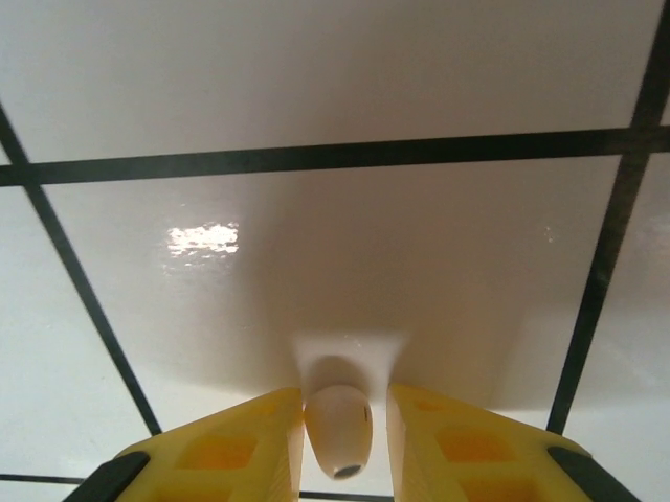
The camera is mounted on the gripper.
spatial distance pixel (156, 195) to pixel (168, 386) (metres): 0.05
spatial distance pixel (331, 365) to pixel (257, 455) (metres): 0.03
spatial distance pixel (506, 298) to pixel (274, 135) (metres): 0.05
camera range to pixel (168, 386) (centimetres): 10
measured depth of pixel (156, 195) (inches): 3
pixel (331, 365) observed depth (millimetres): 91
